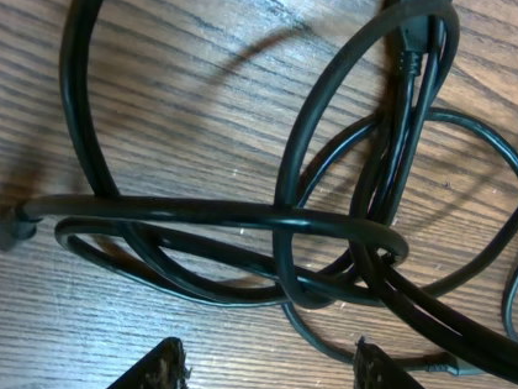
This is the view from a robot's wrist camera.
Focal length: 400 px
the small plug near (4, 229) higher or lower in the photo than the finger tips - Higher
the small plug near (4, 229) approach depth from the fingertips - 4.5 centimetres
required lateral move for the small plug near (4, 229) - Left
